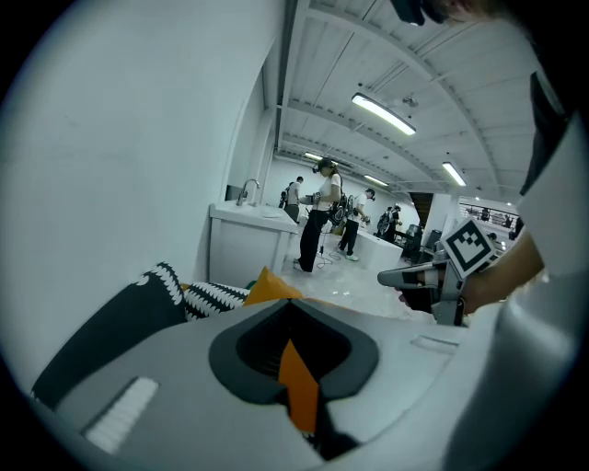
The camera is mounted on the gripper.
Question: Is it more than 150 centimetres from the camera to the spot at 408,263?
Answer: yes

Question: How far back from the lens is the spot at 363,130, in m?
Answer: I'd estimate 2.451 metres.

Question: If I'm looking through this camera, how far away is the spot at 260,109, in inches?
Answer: Its depth is about 68.5 inches.

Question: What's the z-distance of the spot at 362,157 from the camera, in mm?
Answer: That's 4025 millimetres.

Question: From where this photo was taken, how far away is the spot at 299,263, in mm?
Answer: Depth: 2039 millimetres.

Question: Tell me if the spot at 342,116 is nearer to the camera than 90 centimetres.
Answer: no

